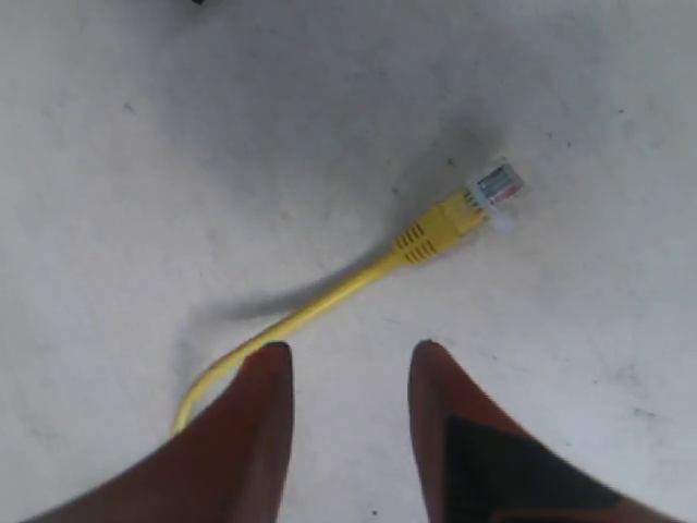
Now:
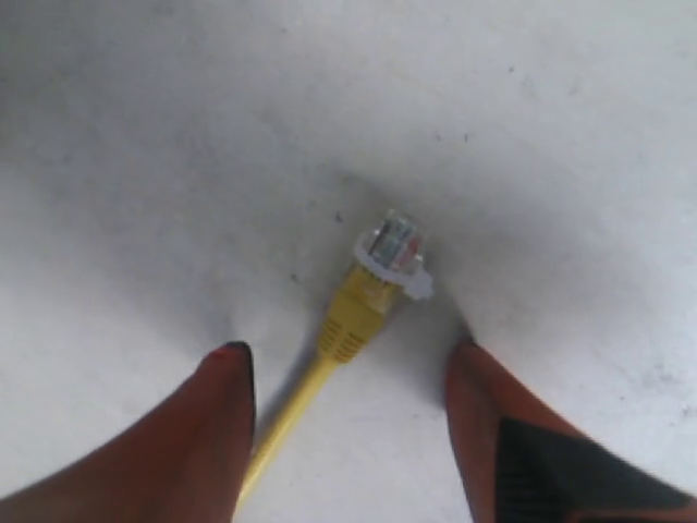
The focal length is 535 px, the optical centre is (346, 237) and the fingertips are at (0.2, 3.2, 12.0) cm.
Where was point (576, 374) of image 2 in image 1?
[566, 349]
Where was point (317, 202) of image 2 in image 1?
[438, 143]
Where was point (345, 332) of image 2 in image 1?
[424, 239]
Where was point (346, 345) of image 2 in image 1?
[420, 250]
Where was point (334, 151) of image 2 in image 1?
[469, 113]
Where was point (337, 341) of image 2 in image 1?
[414, 243]
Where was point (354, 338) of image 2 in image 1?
[429, 246]
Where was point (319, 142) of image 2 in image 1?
[462, 102]
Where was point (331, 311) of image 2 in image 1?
[422, 218]
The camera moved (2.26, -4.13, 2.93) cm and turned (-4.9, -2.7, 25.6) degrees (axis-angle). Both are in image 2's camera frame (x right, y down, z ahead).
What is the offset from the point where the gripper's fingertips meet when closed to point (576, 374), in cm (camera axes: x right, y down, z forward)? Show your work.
Same point in image 1: (566, 349)
Lens distortion: small
Without the rotation = (566, 349) rotated by (4.9, 2.7, -25.6) degrees = (611, 193)
Disparity in y = 193 - 374 = -181 px
Pixels from centre = 193 - 237 = -44 px
Depth = (focal length * move down - pixels from centre * move ahead) / disparity = (535 * (-4.13) - (-44) * 2.93) / (-181) = (-2209.55 - (-128.92)) / (-181) = -2080.63 / (-181) = 11.5 cm
Right of the camera = (x - centre x) * depth / focal length = (576 - 346) * 11.5 / 535 = 4.9 cm
Down from the camera = (y - centre y) * depth / focal length = (374 - 237) * 11.5 / 535 = 2.9 cm
Offset = (right, down, depth) - fingertips = (4.9, 2.9, 11.5) - (0.2, 3.2, 12.0) = (4.7, -0.3, -0.5) cm
Between the fingers? maybe
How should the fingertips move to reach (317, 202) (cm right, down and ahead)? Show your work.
Same point in image 1: (438, 143)
Lens distortion: small
Without the rotation = (438, 143) rotated by (4.9, 2.7, -25.6) degrees = (404, 58)
Disparity in y = 58 - 202 = -144 px
Pixels from centre = 58 - 237 = -179 px
Depth = (focal length * move down - pixels from centre * move ahead) / disparity = (535 * (-4.13) - (-179) * 2.93) / (-144) = (-2209.55 - (-524.47)) / (-144) = -1685.08 / (-144) = 11.7 cm
Right of the camera = (x - centre x) * depth / focal length = (317 - 346) * 11.7 / 535 = -0.6 cm
Down from the camera = (y - centre y) * depth / focal length = (202 - 237) * 11.7 / 535 = -0.8 cm
Offset = (right, down, depth) - fingertips = (-0.6, -0.8, 11.7) - (0.2, 3.2, 12.0) = (-0.8, -4.0, -0.3) cm
Between the fingers? no
